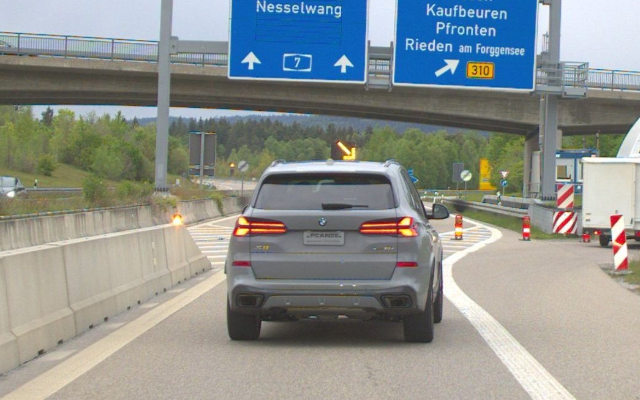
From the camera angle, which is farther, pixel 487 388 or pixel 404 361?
pixel 404 361

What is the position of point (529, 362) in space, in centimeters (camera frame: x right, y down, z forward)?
(184, 142, 1840)

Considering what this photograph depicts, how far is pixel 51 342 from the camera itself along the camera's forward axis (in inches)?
709

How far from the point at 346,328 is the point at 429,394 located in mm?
3904

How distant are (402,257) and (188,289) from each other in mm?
11765

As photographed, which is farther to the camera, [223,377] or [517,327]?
[517,327]

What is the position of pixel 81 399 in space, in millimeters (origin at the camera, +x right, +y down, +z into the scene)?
(-1700, 1412, 14991)

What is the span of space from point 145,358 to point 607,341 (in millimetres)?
4938

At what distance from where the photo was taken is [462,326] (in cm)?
2308

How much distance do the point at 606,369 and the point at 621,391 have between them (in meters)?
1.94

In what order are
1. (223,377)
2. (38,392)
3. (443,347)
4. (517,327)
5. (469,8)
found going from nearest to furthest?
(38,392) → (223,377) → (443,347) → (517,327) → (469,8)

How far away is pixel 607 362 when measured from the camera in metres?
18.5

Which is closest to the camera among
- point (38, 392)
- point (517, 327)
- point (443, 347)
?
point (38, 392)

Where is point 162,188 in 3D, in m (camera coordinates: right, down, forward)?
(-5.10, -0.35, 68.11)

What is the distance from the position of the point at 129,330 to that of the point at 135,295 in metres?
2.33

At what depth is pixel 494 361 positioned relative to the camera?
18.6m

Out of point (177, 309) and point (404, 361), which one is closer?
point (404, 361)

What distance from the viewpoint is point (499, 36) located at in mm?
79244

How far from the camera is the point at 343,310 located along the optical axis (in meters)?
18.9

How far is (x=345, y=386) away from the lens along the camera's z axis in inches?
634

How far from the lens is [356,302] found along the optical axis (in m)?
18.9

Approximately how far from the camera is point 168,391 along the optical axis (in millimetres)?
15553

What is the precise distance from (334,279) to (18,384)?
12.7 ft
